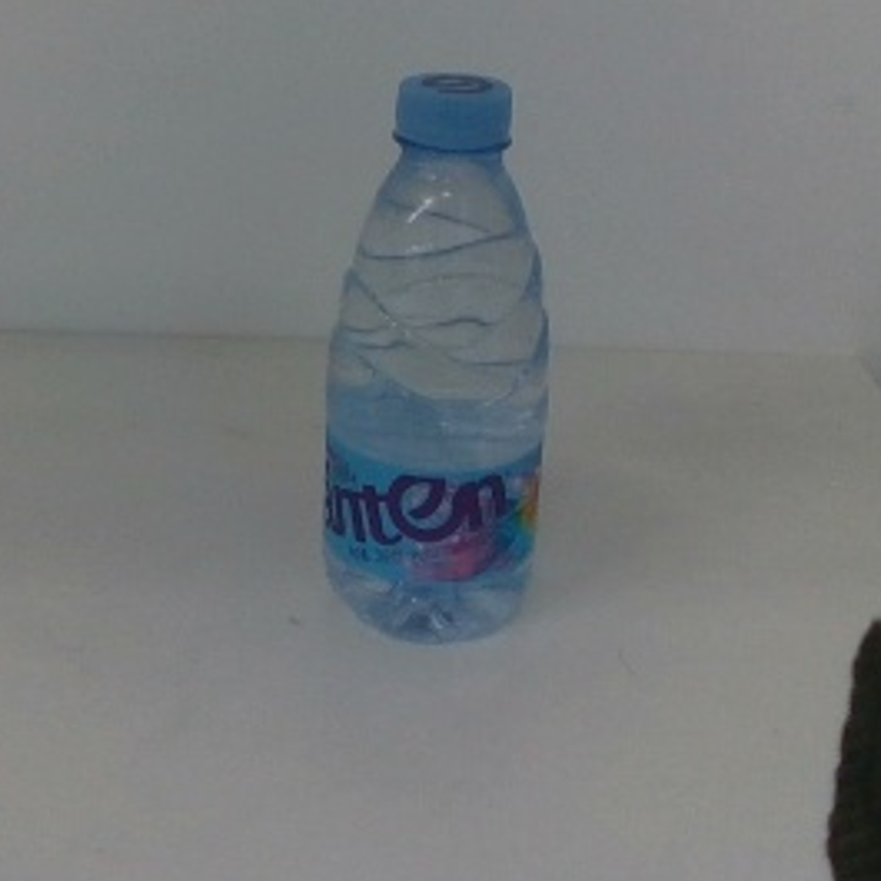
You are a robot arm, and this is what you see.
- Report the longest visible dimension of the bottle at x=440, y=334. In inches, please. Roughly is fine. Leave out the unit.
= 7
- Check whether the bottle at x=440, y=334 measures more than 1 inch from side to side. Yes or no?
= Yes
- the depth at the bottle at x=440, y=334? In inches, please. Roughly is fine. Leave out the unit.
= 17
